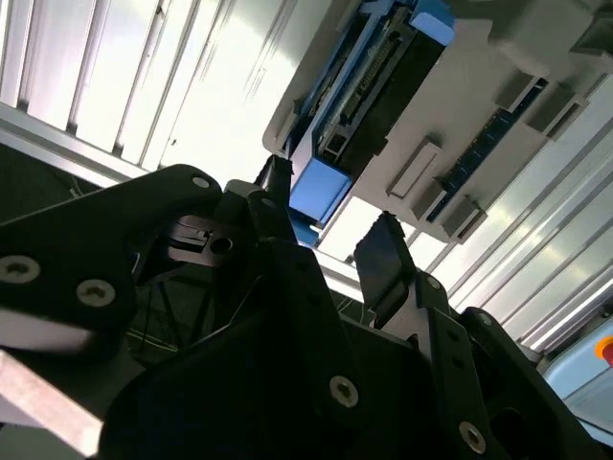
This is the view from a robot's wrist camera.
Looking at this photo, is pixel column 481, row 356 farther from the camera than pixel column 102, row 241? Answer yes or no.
yes
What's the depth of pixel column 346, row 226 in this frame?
Its depth is about 14.6 in.
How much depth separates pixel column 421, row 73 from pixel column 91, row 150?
Around 6.9 in deeper.
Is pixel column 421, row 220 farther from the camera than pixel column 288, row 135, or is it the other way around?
The farther one is pixel column 421, row 220.
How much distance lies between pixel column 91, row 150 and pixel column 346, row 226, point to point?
I get 9.4 in.
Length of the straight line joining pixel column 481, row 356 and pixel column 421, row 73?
About 4.3 in, straight-line.
